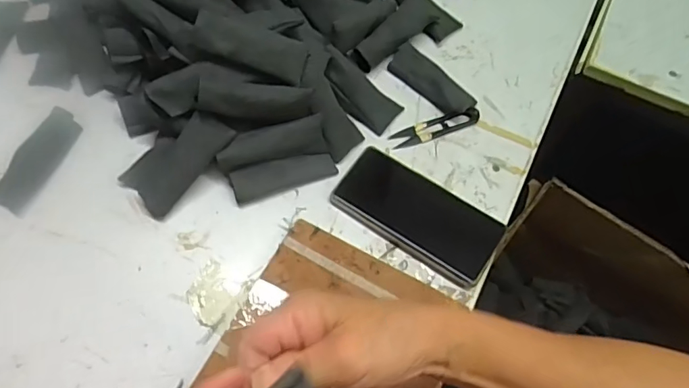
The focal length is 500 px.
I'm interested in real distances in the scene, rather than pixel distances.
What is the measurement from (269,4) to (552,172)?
1.690 ft

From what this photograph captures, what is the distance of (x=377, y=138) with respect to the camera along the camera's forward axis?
53.0cm

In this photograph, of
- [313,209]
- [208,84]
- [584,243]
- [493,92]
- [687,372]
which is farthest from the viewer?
[584,243]

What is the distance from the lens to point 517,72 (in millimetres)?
575

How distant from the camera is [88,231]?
47.9cm

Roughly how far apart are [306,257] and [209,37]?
21.2cm

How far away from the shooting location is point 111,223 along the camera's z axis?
480 millimetres

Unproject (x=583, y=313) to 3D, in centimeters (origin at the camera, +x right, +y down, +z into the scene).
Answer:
(44.3, 22.0, 93.1)

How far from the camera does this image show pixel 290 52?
459 millimetres

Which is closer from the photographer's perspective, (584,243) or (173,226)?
(173,226)

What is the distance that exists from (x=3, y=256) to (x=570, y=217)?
2.599 feet

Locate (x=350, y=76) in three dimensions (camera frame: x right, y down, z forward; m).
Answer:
(0.007, -0.122, 0.525)

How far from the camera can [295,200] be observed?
0.497 m

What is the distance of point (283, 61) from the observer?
0.457 m

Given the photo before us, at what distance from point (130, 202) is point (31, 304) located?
0.121m

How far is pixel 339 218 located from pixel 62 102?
0.320 meters

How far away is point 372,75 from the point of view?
567 millimetres

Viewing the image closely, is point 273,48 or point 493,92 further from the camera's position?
point 493,92

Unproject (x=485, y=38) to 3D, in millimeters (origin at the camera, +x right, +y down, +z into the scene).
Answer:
(167, -184, 597)

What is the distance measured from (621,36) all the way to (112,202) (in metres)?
0.601

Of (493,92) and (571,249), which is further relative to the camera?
(571,249)

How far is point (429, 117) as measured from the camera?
542mm

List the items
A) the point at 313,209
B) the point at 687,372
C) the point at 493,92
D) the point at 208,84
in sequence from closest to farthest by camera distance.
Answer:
the point at 687,372
the point at 208,84
the point at 313,209
the point at 493,92
